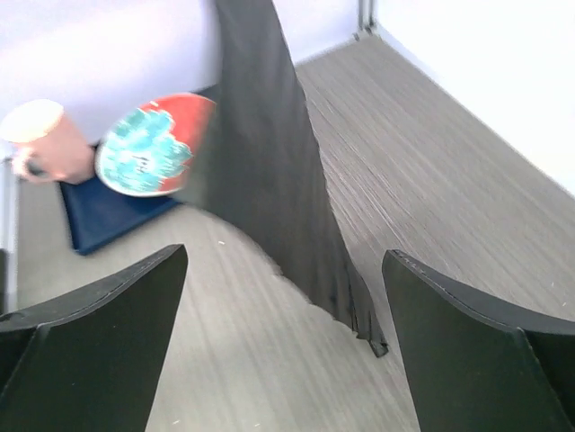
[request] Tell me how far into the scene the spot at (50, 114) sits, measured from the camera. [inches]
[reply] 20.1 inches
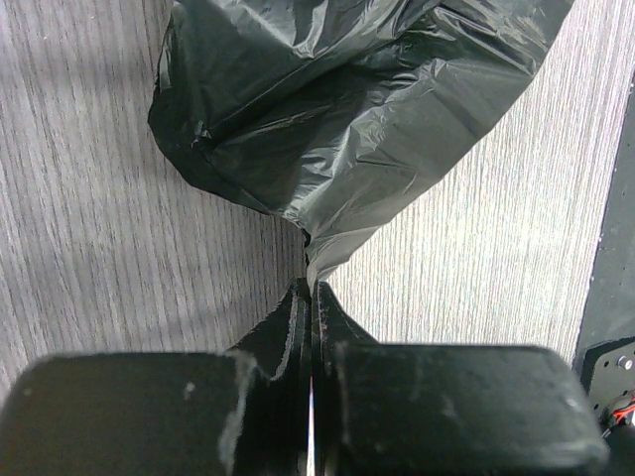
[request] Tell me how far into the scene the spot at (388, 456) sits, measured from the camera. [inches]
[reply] 1.1 inches
